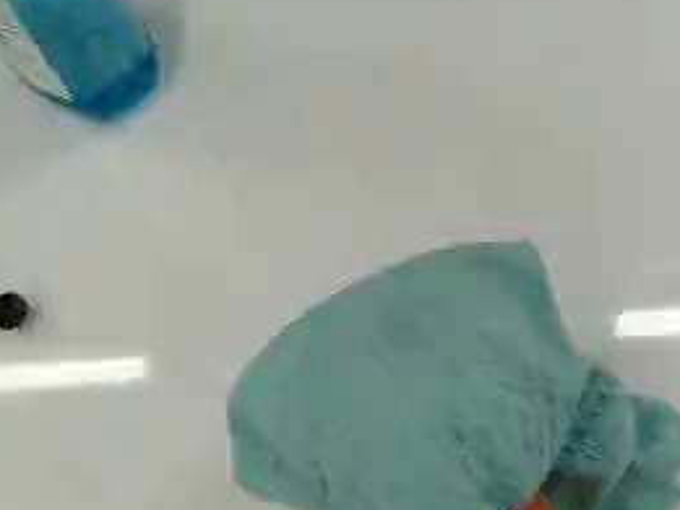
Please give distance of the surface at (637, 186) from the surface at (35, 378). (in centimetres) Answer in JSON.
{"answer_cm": 32.3}
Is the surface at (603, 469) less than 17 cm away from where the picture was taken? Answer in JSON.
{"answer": true}
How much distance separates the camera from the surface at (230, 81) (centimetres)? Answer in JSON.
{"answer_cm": 41.0}
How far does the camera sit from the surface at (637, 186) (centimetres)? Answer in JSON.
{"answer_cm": 32.8}
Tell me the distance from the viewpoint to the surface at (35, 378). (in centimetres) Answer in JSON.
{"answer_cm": 33.2}
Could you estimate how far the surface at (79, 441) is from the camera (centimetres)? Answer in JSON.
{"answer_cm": 31.0}
